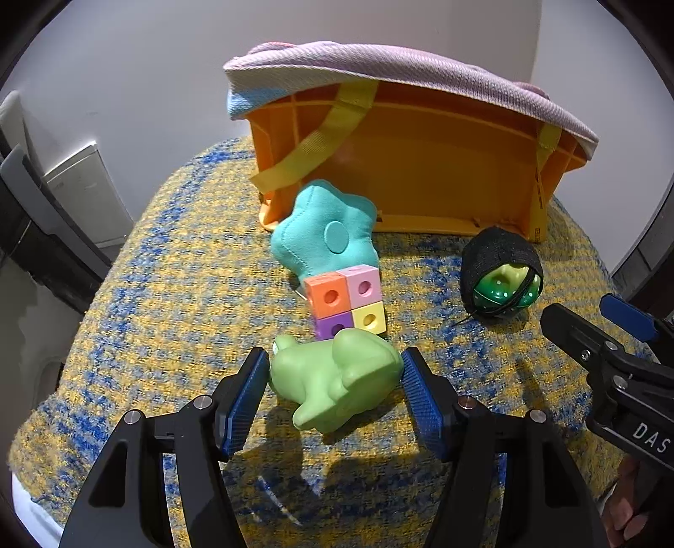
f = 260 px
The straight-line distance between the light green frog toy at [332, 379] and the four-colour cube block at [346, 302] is 5.5 cm.
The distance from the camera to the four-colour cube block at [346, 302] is 14.0 cm.
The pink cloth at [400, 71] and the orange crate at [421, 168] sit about 8.1 cm from each other.
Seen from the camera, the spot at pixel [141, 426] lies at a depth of 5.3 cm.
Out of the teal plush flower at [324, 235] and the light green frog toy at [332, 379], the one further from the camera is the teal plush flower.
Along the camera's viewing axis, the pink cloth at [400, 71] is 9.7 cm out.
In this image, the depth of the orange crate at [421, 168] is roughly 16.8 cm.
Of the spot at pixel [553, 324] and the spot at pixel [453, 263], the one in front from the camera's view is the spot at pixel [553, 324].
